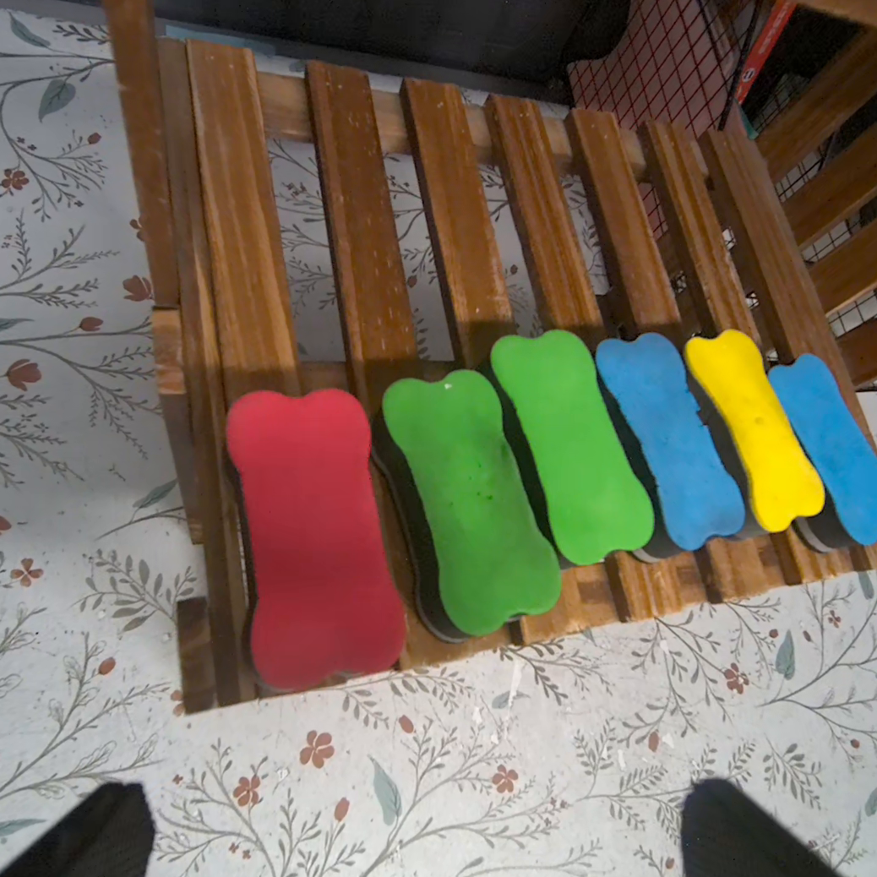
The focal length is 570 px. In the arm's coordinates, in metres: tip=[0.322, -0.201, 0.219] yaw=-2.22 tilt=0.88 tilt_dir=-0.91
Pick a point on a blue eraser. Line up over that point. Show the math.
Blue eraser: at (640, 370)
Going straight down, the gripper lands at: (279, 753)
Error right in the image ≈ 0.092 m
Error up in the image ≈ 0.117 m
Image right, in the arm's axes = (cos(yaw), sin(yaw)) = (cos(-2.22), sin(-2.22)) = (-0.605, -0.797)
Image up, in the arm's axes = (-sin(yaw), cos(yaw)) = (0.797, -0.605)
Move = error right × image right + error up × image up = 0.092 × (-0.605, -0.797) + 0.117 × (0.797, -0.605) = (0.038, -0.144) m
Target = tip + move = (0.322, -0.201) + (0.038, -0.144) = (0.360, -0.345) m
Distance to move = √(0.038² + (-0.144)²) = 0.149 m
Lined up already (within 0.02 m)? 0.149 ≥ 0.02, so no
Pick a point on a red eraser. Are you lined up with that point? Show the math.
Red eraser: at (331, 620)
Going straight down, the gripper lands at: (279, 753)
Error right in the image ≈ -0.008 m, ignoring height (the point only appears right of the landing spot because of the viewpoint)
Error up in the image ≈ 0.034 m
Image right, in the arm's axes = (cos(yaw), sin(yaw)) = (cos(-2.22), sin(-2.22)) = (-0.605, -0.797)
Image up, in the arm's axes = (-sin(yaw), cos(yaw)) = (0.797, -0.605)
Move = error right × image right + error up × image up = -0.008 × (-0.605, -0.797) + 0.034 × (0.797, -0.605) = (0.032, -0.014) m
Target = tip + move = (0.322, -0.201) + (0.032, -0.014) = (0.354, -0.215) m
Distance to move = √(0.032² + (-0.014)²) = 0.035 m
Lined up (within 0.02 m)? 0.035 ≥ 0.02, so no
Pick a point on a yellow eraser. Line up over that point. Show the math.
Yellow eraser: at (781, 486)
Going straight down, the gripper lands at: (279, 753)
Error right in the image ≈ 0.146 m
Error up in the image ≈ 0.084 m
Image right, in the arm's axes = (cos(yaw), sin(yaw)) = (cos(-2.22), sin(-2.22)) = (-0.605, -0.797)
Image up, in the arm's axes = (-sin(yaw), cos(yaw)) = (0.797, -0.605)
Move = error right × image right + error up × image up = 0.146 × (-0.605, -0.797) + 0.084 × (0.797, -0.605) = (-0.021, -0.167) m
Target = tip + move = (0.322, -0.201) + (-0.021, -0.167) = (0.301, -0.368) m
Distance to move = √((-0.021)² + (-0.167)²) = 0.168 m
Lined up already (within 0.02 m)? 0.168 ≥ 0.02, so no
